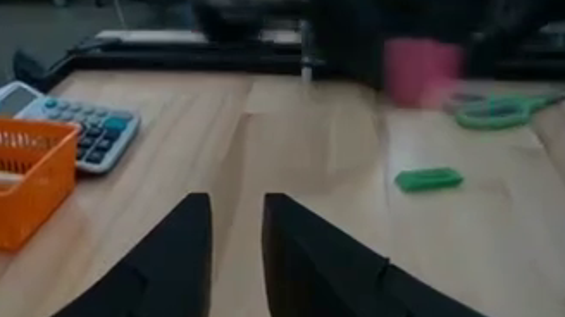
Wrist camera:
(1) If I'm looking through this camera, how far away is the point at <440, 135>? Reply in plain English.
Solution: It's 0.556 m away.
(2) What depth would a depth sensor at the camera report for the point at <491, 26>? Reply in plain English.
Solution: I'd say 0.244 m.
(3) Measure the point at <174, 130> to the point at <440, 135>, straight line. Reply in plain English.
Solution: About 0.257 m apart.
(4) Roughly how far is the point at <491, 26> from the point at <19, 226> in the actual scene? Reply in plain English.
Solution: About 0.318 m apart.
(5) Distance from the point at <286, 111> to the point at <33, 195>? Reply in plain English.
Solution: Straight line: 0.298 m.
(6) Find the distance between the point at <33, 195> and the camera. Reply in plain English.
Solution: Somewhere near 0.383 m.
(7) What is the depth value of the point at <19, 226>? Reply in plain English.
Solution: It's about 0.374 m away.
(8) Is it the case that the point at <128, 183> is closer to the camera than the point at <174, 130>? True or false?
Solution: true
